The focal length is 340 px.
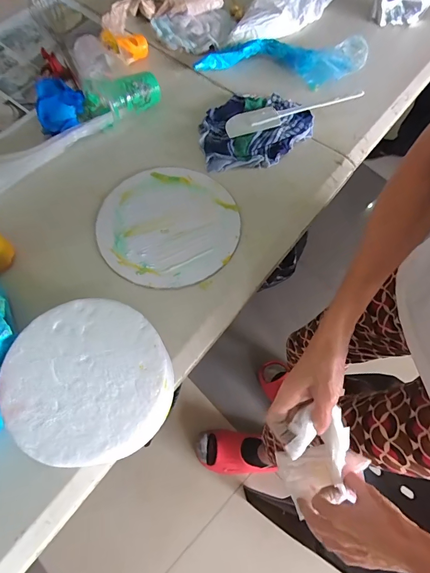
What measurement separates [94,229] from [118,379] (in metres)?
0.232

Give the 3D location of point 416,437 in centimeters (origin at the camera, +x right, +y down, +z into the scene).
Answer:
(24.0, 18.0, 40.7)

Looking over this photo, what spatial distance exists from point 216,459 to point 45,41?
3.405 ft

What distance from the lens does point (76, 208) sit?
1.528 feet

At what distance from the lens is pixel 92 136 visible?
1.699 ft

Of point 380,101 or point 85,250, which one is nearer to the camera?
point 85,250

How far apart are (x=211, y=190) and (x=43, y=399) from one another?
0.339 m

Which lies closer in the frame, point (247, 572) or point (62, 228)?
point (62, 228)

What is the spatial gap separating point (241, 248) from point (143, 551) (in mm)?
892

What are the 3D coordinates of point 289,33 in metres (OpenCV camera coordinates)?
(0.143, -0.488, 0.655)

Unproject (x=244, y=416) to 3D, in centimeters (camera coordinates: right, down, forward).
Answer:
(9.0, 40.2, 104.9)

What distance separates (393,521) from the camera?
1.177ft

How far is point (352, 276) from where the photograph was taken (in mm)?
354

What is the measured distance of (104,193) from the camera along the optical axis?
1.600ft

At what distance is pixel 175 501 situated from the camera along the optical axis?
99.2 cm

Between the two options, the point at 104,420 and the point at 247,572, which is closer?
the point at 104,420

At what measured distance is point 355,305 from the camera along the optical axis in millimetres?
358

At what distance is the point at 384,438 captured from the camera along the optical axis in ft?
1.444

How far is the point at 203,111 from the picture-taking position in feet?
1.814

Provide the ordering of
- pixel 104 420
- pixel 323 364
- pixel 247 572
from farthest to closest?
pixel 247 572 → pixel 323 364 → pixel 104 420

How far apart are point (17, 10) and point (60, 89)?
0.988 ft

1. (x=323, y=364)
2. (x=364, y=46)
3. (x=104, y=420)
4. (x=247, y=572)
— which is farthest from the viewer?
(x=247, y=572)

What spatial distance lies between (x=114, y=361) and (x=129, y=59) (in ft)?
1.690
